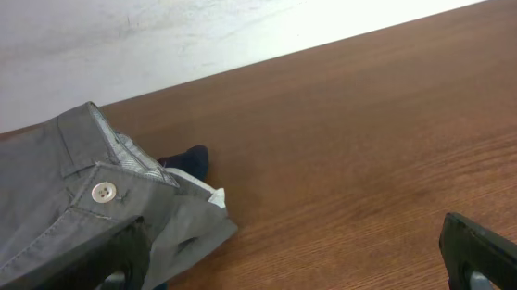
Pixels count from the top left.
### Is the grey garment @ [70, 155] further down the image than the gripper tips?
No.

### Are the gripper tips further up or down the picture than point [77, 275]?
Up.

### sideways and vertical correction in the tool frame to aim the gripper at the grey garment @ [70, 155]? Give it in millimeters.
221 millimeters to the left, then 83 millimeters down.

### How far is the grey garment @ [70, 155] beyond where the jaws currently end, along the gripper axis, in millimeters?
Around 177 millimeters.

